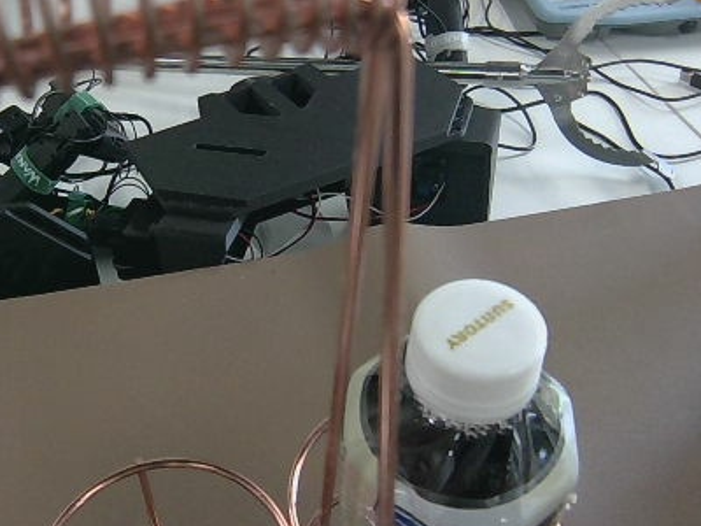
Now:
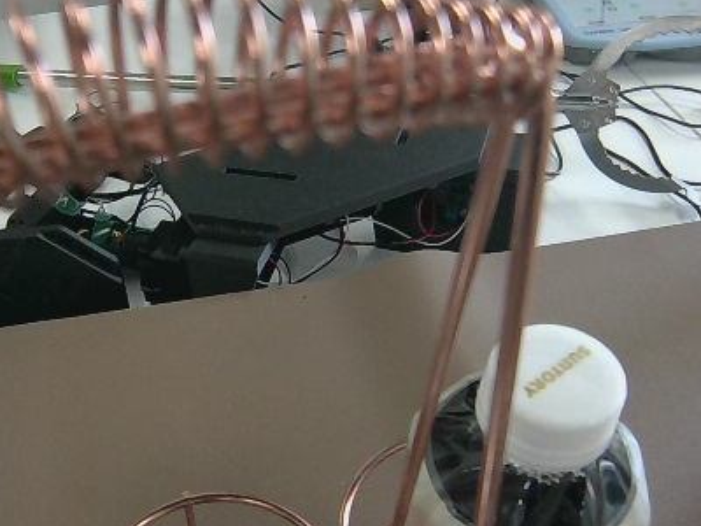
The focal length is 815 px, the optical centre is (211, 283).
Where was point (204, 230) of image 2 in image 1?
[173, 206]
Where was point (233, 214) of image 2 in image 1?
[202, 190]
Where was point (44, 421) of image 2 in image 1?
[12, 396]
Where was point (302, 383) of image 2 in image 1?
[268, 355]
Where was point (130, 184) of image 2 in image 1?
[103, 164]
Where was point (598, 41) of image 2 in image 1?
[572, 15]
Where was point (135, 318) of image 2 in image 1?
[103, 293]
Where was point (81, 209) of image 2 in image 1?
[54, 188]
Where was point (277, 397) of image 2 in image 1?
[243, 369]
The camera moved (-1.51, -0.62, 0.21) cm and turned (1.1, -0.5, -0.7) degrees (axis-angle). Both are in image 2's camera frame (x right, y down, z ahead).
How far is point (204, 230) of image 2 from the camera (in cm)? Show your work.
In image 1: (173, 206)
Lens distortion: small
Without the rotation = (173, 206) rotated by (-1.1, 0.5, 0.7) degrees = (181, 221)
Parallax in x = 181 - 204 = -23 px
Pixels from centre = 181 - 211 = -30 px
Depth = (focal length * move right - pixels from centre * move ahead) / parallax = (815 * (-1.51) - (-30) * 0.21) / (-23) = (-1230.65 - (-6.3)) / (-23) = -1224.35 / (-23) = 53.2 cm
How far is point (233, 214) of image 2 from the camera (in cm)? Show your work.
In image 1: (202, 190)
Lens distortion: small
Without the rotation = (202, 190) rotated by (-1.1, 0.5, 0.7) degrees = (210, 206)
Parallax in x = 210 - 233 = -23 px
Pixels from centre = 210 - 211 = -1 px
Depth = (focal length * move right - pixels from centre * move ahead) / parallax = (815 * (-1.51) - (-1) * 0.21) / (-23) = (-1230.65 - (-0.21)) / (-23) = -1230.44 / (-23) = 53.5 cm
